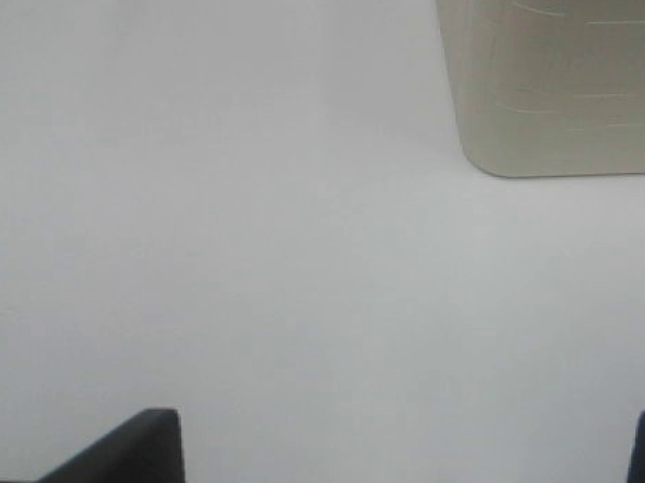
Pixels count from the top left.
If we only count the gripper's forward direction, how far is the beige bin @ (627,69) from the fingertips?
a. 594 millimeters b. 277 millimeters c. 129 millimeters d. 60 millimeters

b

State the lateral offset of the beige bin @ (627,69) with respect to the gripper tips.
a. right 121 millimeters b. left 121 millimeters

a

